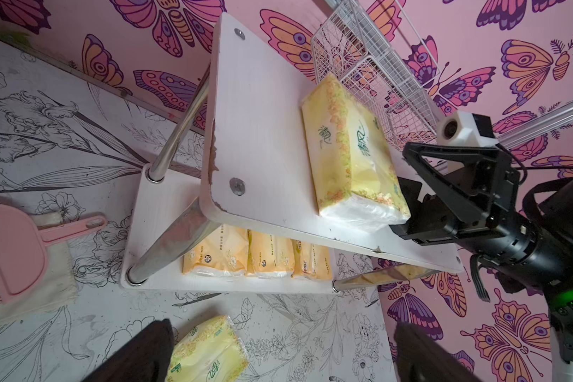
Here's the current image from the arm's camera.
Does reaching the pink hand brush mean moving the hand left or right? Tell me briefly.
Left, that's it.
